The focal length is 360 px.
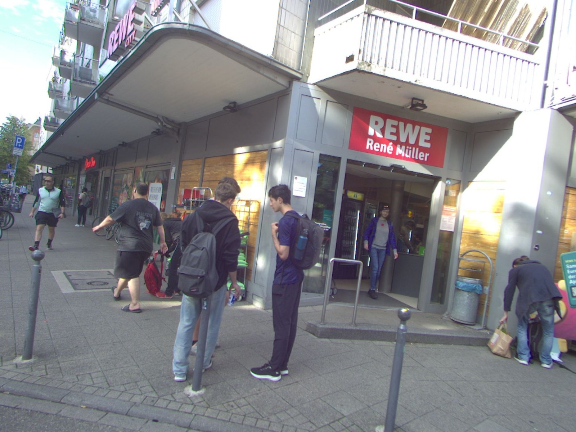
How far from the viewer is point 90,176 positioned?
70.7ft

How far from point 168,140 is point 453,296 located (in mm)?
7725

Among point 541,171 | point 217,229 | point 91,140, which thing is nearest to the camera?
point 217,229

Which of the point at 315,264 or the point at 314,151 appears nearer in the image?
the point at 315,264

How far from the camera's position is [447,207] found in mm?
6290

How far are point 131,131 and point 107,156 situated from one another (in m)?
5.60

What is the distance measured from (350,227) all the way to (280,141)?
410 cm

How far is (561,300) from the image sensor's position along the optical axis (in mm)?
4366

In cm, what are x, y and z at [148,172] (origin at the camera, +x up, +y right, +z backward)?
(126, -422, -1068)

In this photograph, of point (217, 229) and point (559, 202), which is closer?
point (217, 229)

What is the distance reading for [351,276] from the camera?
9.01 meters

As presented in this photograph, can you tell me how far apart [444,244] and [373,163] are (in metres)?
2.44

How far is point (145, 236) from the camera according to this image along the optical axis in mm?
4753

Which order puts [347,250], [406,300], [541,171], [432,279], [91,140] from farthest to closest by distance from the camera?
[91,140], [347,250], [406,300], [432,279], [541,171]

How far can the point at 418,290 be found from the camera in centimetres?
749

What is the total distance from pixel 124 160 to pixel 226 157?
7869 millimetres

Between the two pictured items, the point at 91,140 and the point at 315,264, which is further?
the point at 91,140

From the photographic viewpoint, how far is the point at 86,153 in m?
17.8

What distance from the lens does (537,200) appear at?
537 cm

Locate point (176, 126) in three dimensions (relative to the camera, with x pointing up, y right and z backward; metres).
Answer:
(2.12, -2.76, -8.78)

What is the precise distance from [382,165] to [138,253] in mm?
3979

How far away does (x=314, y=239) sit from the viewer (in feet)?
10.6

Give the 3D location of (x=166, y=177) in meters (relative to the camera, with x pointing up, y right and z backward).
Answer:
(0.98, -3.26, -9.44)
